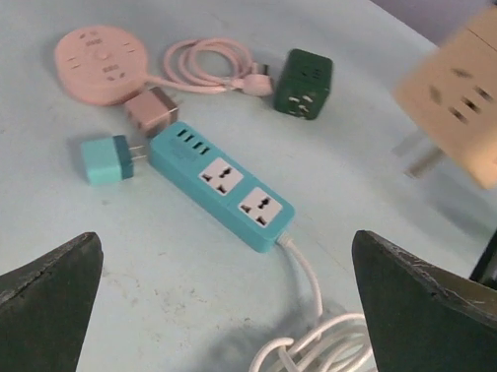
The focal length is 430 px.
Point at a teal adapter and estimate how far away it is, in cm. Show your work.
Pixel: (211, 178)
Edge pixels: (156, 134), (280, 233)
Size in the image = √((280 - 156)² + (233 - 134)²) = 159 px
True size ≈ 16.0 cm
Depth = focal length · true size / size in the image = 430 · 16.0 / 159 = 43.3 cm
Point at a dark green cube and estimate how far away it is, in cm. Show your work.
Pixel: (302, 93)
Edge pixels: (294, 115), (313, 54)
Size in the image = √((313 - 294)² + (115 - 54)²) = 64 px
True size ≈ 7.5 cm
Depth = focal length · true size / size in the image = 430 · 7.5 / 64 = 50.4 cm
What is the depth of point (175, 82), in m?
0.508
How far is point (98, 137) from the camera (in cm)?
45.2
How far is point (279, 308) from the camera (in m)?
0.394
